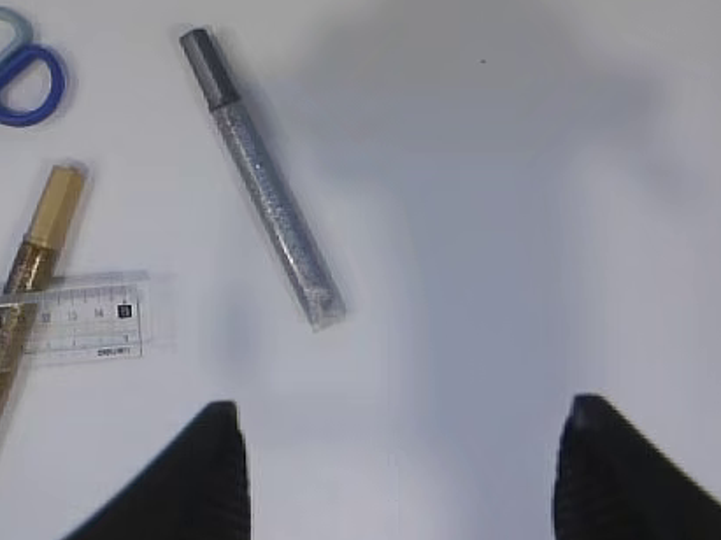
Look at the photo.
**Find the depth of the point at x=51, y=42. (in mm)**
It's roughly 360 mm from the lens.

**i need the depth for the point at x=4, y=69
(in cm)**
35.6 cm or so.

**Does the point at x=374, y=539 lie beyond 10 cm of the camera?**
yes

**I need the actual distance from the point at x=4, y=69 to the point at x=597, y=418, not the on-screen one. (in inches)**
Somewhere around 12.5 in.

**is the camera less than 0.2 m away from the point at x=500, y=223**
no

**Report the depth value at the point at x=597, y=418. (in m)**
The point at x=597, y=418 sits about 0.108 m away.

